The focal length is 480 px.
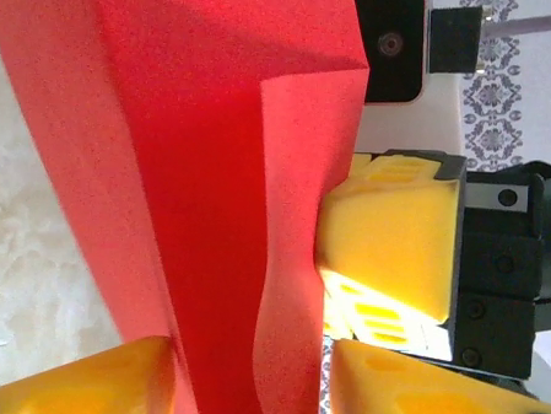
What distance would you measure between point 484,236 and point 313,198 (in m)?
0.095

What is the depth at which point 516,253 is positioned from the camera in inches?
6.43

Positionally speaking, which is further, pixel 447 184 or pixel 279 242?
pixel 447 184

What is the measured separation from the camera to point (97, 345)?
342 mm

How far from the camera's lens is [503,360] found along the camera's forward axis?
0.517 feet

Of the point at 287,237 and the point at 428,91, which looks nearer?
the point at 287,237

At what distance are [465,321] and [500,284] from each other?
0.055ft

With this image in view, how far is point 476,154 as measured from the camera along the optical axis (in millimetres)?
656

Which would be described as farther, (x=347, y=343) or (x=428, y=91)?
(x=428, y=91)

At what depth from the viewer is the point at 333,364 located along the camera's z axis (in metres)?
0.086

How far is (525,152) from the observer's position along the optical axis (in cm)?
64.2

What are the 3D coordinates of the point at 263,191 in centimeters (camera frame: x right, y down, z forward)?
(-0.2, -0.3, 7.8)

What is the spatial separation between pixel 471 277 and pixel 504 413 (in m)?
0.106

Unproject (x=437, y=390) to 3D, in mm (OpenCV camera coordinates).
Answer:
(24, 27, 73)

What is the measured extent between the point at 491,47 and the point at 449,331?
2.053 ft

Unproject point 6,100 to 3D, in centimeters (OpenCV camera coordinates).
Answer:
(-15.1, -6.0, 26.0)

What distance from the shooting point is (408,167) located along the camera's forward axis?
134mm

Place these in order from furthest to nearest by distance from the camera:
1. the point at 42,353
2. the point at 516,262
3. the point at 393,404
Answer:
the point at 42,353 → the point at 516,262 → the point at 393,404

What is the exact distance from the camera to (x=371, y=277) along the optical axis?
10.3 cm

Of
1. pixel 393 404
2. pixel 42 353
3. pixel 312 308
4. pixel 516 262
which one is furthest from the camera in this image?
pixel 42 353

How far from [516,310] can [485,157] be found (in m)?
0.544

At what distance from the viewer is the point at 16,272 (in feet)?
0.876
